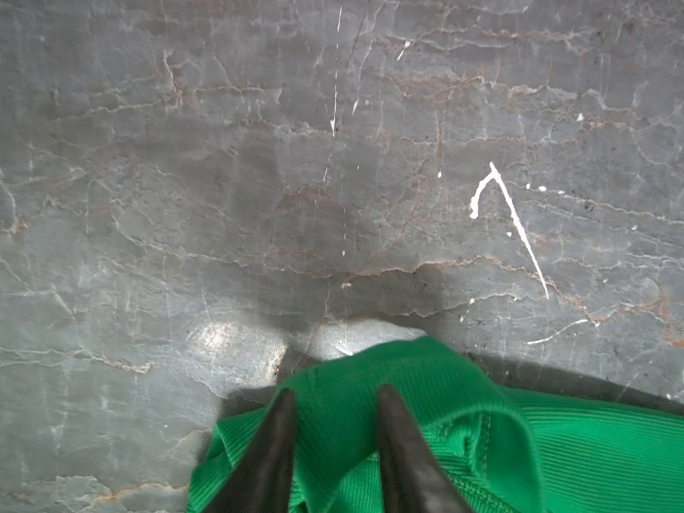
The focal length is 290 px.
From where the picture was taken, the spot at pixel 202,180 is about 12.6 cm away.
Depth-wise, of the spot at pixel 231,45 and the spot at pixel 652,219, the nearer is the spot at pixel 231,45.
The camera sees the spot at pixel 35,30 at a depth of 11.4 cm.
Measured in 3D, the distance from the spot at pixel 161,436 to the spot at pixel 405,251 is 14.5 cm.
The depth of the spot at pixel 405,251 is 13.7 cm.
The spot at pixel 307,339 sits 13.9 cm from the camera.
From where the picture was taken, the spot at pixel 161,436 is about 14.0 cm away.
